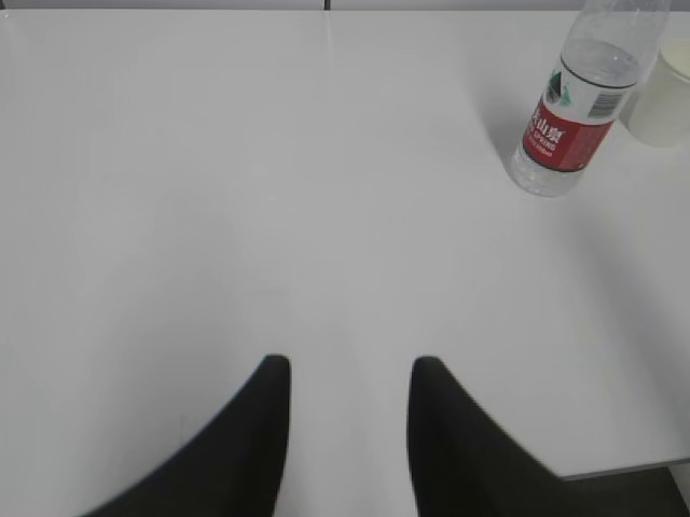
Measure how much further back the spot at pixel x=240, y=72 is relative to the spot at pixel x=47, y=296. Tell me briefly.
Around 0.195 metres, I think.
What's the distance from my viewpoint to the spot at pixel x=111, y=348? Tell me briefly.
Its depth is about 0.361 metres.
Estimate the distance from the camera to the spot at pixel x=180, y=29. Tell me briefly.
Around 0.625 metres.
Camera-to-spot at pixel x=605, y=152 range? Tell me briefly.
Estimated at 0.534 metres.
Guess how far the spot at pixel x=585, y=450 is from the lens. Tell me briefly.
Estimated at 0.338 metres.
